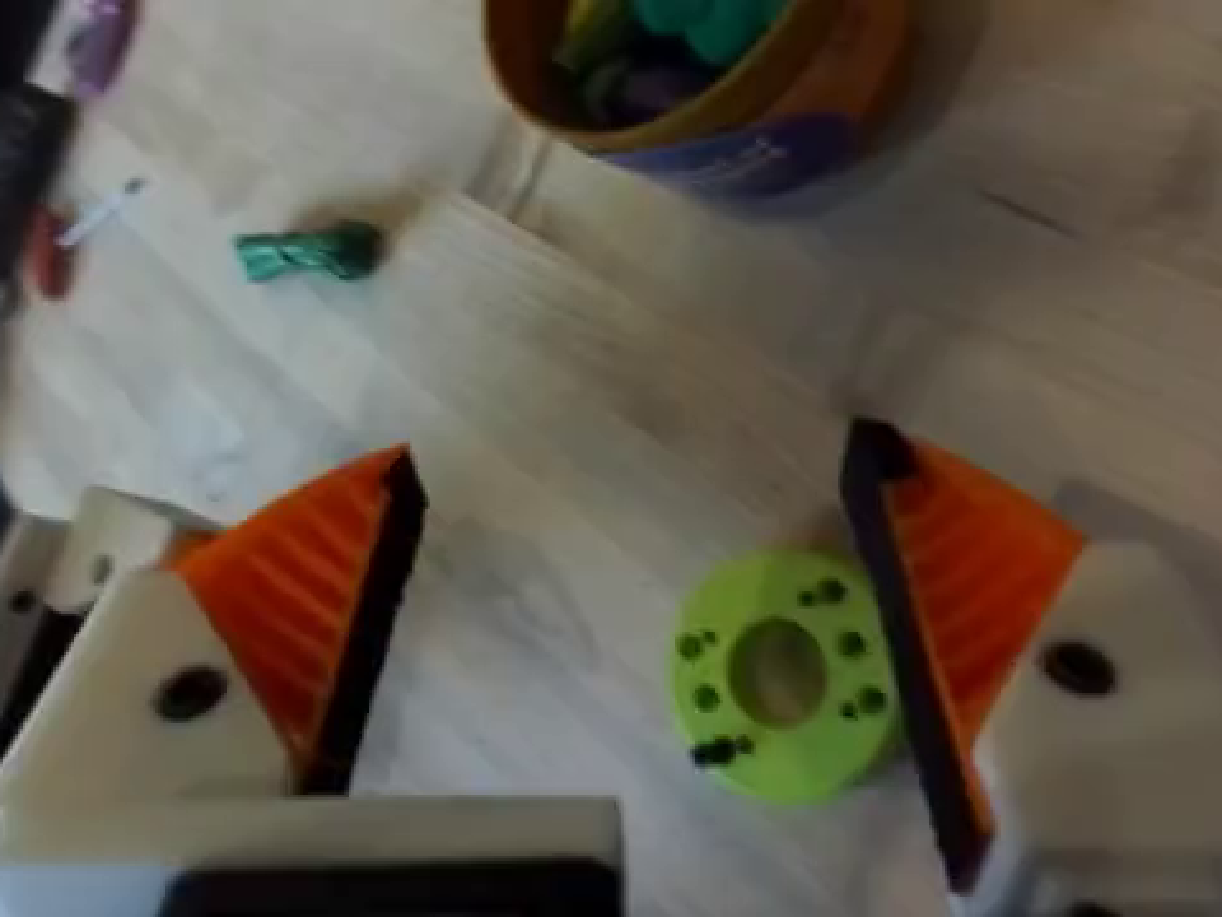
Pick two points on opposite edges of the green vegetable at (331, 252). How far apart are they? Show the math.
Physical span ≈ 8.0 cm
Edges: (244, 266), (382, 245)
Apparent span = sqrt((382 - 244)^2 + (266 - 245)^2) = 140 px
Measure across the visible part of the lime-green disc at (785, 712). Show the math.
Physical span ≈ 8.7 cm
Edges: (775, 555), (791, 801)
Apparent span = sqrt((791 - 775)^2 + (801 - 555)^2) = 247 px
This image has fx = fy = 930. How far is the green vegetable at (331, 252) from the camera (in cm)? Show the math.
Depth = focal length * physical span / apparent span = 930 * 8.0 / 140 = 53.1 cm
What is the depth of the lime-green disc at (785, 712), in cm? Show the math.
Depth = focal length * physical span / apparent span = 930 * 8.7 / 247 = 32.8 cm
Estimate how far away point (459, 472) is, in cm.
45.2
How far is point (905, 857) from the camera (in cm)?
32.5
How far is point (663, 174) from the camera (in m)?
0.342
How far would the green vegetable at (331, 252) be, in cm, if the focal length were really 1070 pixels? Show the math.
Depth = focal length * physical span / apparent span = 1070 * 8.0 / 140 = 61.1 cm
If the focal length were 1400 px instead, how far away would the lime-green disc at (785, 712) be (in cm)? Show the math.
Depth = focal length * physical span / apparent span = 1400 * 8.7 / 247 = 49.3 cm
